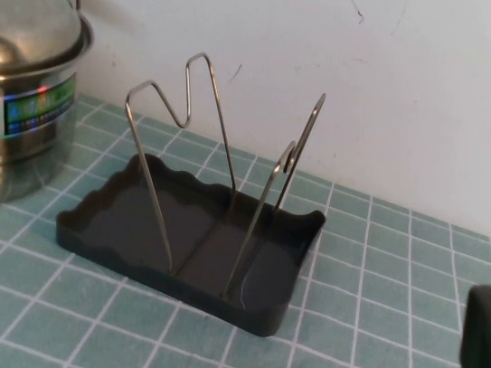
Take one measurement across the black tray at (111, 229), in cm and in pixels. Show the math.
Real size: about 19.7 cm
Opposite edges: (98, 191), (296, 277)
Size in the image = sqrt((296 - 98)^2 + (277 - 191)^2) = 216 px
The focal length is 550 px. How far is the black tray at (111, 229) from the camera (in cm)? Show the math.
Depth = focal length * real size / size in the image = 550 * 19.7 / 216 = 50.2 cm
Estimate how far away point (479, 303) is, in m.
0.108
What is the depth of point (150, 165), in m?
0.560
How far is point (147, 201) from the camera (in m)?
0.518
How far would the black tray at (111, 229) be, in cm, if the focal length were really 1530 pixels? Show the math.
Depth = focal length * real size / size in the image = 1530 * 19.7 / 216 = 139.5 cm
